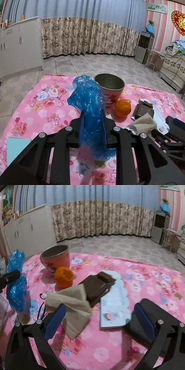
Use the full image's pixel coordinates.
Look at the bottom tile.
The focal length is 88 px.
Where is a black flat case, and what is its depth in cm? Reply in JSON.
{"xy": [156, 313], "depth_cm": 12.8}
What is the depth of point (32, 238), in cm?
105.8
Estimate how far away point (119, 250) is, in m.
1.456
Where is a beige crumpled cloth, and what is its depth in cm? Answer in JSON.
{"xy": [73, 300], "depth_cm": 13.1}
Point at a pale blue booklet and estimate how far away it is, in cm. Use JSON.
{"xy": [114, 299], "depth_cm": 16.4}
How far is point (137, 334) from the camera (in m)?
0.111
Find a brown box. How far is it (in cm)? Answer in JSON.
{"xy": [97, 287], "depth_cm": 16.8}
